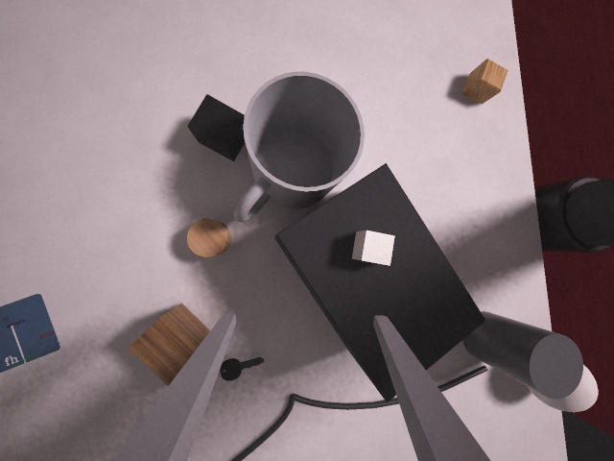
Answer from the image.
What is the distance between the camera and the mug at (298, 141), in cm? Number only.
26.7
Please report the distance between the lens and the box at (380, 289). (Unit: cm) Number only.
18.0
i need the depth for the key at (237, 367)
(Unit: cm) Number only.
24.7
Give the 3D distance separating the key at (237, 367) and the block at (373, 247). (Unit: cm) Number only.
18.5
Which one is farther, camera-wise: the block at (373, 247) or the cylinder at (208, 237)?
cylinder
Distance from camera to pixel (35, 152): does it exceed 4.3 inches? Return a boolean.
true
